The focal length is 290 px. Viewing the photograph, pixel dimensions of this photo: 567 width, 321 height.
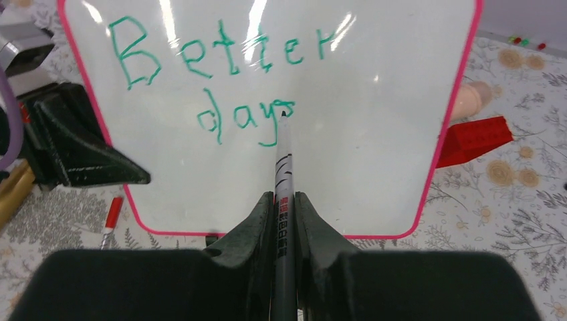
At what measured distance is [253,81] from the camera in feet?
0.877

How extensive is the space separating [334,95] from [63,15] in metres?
0.243

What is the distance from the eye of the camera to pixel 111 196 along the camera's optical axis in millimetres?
405

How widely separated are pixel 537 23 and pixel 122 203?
0.698m

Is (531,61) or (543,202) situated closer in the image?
(543,202)

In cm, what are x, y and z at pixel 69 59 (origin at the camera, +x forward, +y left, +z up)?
(47.1, 35.8, 17.3)

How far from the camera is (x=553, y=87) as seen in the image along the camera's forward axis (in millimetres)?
458

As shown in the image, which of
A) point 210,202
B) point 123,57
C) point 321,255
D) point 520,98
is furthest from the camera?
point 520,98

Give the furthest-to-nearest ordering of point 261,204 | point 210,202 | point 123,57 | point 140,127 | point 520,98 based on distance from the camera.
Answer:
point 520,98, point 210,202, point 140,127, point 123,57, point 261,204

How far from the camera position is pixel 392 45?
24.8 cm

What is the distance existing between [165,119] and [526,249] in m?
0.484

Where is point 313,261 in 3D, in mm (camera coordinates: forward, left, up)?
(69, -7, -23)

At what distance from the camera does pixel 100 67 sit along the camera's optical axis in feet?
0.866

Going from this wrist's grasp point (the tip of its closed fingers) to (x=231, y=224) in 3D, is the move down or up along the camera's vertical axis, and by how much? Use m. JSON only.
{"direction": "down", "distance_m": 0.057}

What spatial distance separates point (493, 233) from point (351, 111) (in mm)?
288

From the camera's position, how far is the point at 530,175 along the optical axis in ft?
1.367

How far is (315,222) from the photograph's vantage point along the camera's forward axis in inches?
4.05

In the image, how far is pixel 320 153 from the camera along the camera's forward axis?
0.305 meters

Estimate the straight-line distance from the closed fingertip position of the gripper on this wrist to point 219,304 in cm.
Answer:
10.4

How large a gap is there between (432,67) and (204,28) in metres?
0.203

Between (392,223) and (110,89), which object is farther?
(392,223)

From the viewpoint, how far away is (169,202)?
34.6cm

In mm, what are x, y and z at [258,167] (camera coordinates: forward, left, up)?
(317, 30, -4)

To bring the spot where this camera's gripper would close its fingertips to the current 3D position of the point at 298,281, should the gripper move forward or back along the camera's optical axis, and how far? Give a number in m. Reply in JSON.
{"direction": "back", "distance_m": 0.050}

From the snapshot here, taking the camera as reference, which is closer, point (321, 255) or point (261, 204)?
point (321, 255)

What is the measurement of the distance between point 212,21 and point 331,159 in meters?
0.173

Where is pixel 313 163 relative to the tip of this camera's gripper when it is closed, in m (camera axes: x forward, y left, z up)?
(0.162, -0.030, 0.019)
